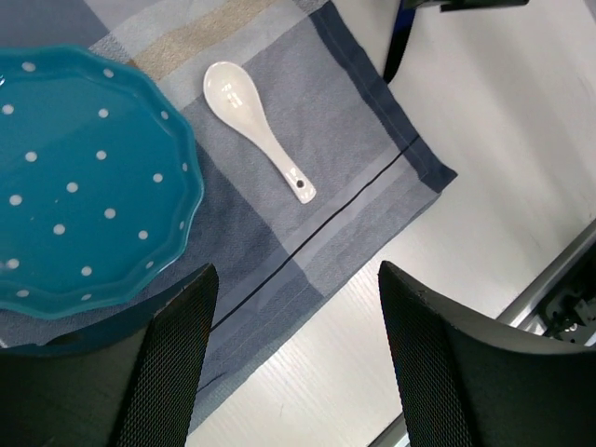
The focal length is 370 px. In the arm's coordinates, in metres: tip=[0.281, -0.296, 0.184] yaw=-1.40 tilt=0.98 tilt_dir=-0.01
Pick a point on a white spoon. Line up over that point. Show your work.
White spoon: at (233, 98)
Where the gripper would land: (249, 261)
Offset right in the image: about -0.015 m
Offset up in the image: about 0.136 m
Image right, in the arm's axes = (cos(yaw), sin(yaw)) = (cos(-1.40), sin(-1.40)) = (0.170, -0.985)
Image up, in the arm's axes = (-sin(yaw), cos(yaw)) = (0.985, 0.170)
Move = offset right * image right + offset up * image up = -0.015 * (0.170, -0.985) + 0.136 * (0.985, 0.170) = (0.131, 0.038) m
New position = tip + move = (0.281, -0.296) + (0.131, 0.038) = (0.412, -0.258) m
Length of the move = sqrt(0.131^2 + 0.038^2) = 0.136 m
Already lined up (within 0.02 m)? 0.136 >= 0.02, so no
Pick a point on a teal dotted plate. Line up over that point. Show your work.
Teal dotted plate: at (102, 181)
Where the gripper would land: (249, 261)
Offset right in the image: about -0.113 m
Offset up in the image: about 0.062 m
Image right, in the arm's axes = (cos(yaw), sin(yaw)) = (cos(-1.40), sin(-1.40)) = (0.170, -0.985)
Image up, in the arm's axes = (-sin(yaw), cos(yaw)) = (0.985, 0.170)
Move = offset right * image right + offset up * image up = -0.113 * (0.170, -0.985) + 0.062 * (0.985, 0.170) = (0.042, 0.122) m
New position = tip + move = (0.281, -0.296) + (0.042, 0.122) = (0.323, -0.174) m
Length of the move = sqrt(0.042^2 + 0.122^2) = 0.129 m
Already lined up (within 0.02 m)? 0.129 >= 0.02, so no
